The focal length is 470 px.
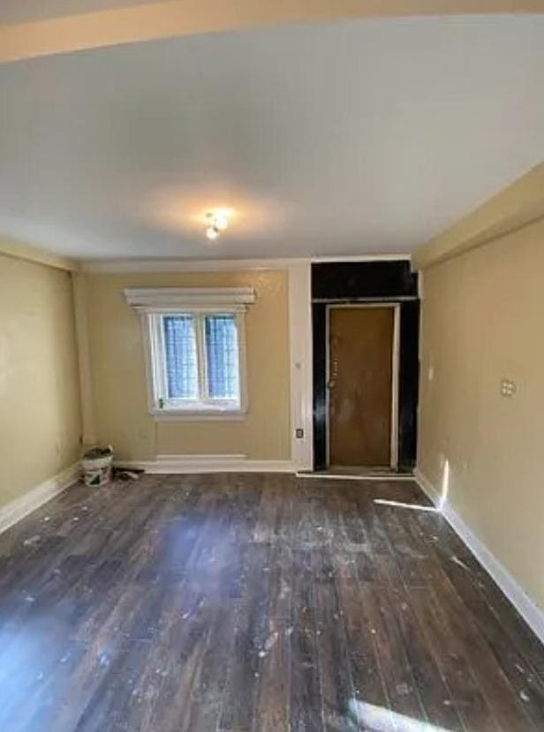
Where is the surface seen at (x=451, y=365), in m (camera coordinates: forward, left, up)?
(3.64, -1.40, 0.00)

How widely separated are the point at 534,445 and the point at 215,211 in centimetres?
208

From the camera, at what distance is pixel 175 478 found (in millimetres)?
4762

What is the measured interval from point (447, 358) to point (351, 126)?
2.58 metres

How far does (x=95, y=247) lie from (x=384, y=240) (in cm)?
235

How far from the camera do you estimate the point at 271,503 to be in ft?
13.4

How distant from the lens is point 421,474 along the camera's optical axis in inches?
177

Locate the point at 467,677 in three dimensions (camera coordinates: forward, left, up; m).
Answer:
(2.03, -0.85, -1.35)

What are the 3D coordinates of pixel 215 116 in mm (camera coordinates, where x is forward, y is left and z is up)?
(1458, 175, 777)

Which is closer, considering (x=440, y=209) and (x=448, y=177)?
(x=448, y=177)

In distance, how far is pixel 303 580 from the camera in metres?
2.83

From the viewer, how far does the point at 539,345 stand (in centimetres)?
231

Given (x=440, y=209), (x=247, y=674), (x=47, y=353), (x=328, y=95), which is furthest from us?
(x=47, y=353)

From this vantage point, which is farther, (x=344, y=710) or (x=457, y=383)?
(x=457, y=383)

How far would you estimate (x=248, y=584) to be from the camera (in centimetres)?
279

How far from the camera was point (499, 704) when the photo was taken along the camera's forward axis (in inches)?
74.1

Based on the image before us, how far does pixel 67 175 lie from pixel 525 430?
8.32 feet

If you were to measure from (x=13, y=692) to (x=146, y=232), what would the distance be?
2.63m

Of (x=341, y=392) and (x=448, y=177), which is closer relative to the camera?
(x=448, y=177)

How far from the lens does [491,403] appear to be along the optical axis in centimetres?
290

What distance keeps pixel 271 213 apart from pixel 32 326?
8.36 feet

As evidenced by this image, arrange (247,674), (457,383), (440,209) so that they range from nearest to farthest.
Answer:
(247,674), (440,209), (457,383)

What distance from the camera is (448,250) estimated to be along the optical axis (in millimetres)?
3336
